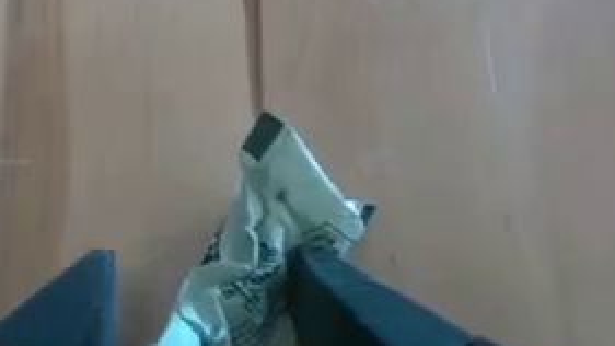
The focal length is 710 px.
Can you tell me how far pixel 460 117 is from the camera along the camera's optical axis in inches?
4.94

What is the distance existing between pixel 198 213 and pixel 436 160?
0.040 meters

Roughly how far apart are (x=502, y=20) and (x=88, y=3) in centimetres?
7.2

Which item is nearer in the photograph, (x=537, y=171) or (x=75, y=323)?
(x=75, y=323)

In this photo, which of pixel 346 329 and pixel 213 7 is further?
pixel 213 7

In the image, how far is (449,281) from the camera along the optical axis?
0.383ft

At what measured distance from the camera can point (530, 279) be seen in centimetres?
11.9

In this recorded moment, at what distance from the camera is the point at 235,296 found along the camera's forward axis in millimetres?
100

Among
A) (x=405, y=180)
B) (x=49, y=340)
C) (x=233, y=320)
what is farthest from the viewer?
(x=405, y=180)

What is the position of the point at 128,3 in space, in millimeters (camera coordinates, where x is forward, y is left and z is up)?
(124, 32, 30)

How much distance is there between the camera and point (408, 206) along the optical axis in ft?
0.392

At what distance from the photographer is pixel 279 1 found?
12.8cm

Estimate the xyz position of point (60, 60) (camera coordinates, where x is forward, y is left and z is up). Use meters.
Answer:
(0.119, 0.043, 0.020)

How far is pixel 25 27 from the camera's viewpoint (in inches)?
4.74

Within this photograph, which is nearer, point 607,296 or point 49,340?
point 49,340

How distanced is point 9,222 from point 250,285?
0.042m

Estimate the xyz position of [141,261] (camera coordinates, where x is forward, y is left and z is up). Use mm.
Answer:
(111, 26, -14)

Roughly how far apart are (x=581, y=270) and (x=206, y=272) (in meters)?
0.059

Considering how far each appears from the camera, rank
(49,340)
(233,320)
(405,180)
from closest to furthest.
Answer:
1. (49,340)
2. (233,320)
3. (405,180)

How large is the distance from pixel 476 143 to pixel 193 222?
0.048m

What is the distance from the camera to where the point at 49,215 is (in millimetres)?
111

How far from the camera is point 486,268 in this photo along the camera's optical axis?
118 mm
